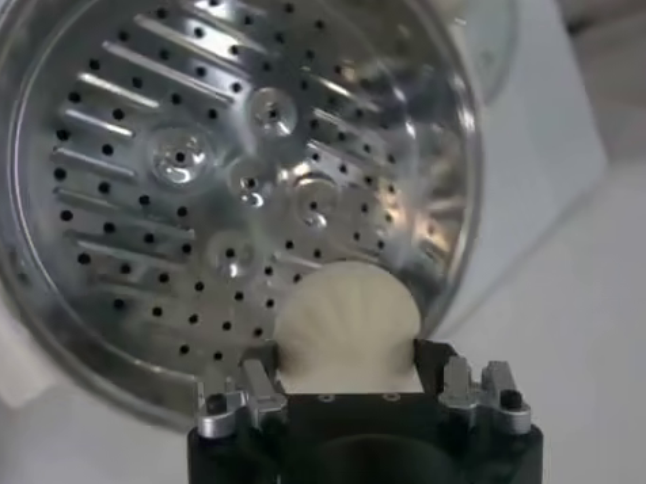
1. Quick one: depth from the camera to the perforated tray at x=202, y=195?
304 millimeters
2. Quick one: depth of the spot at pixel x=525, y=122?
602 millimeters
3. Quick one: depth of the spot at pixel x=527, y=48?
594 millimeters
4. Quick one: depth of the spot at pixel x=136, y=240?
289 millimeters
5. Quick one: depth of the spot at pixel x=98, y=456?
431 millimeters
